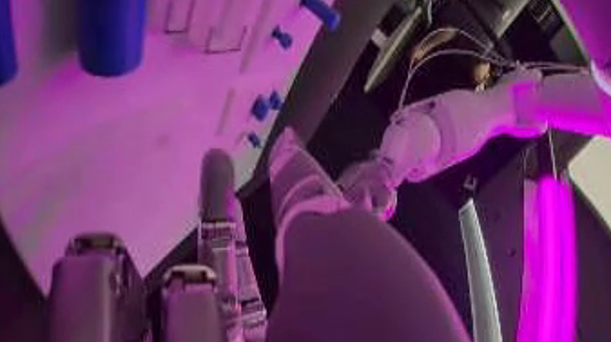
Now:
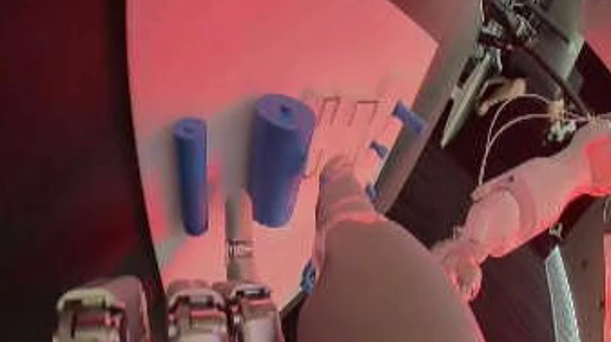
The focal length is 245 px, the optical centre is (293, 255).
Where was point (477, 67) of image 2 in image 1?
[406, 20]
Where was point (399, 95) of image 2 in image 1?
out of view
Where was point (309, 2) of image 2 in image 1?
out of view
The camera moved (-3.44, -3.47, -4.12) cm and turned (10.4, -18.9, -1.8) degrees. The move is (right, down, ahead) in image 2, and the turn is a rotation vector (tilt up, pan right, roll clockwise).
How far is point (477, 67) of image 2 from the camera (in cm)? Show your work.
Match in image 1: (406, 20)
Lens distortion: too large to triangulate
Depth ≈ 112.9 cm
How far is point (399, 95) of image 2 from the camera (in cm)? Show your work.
Match in image 1: out of view, so can't triangulate
Depth ≈ 26.2 cm
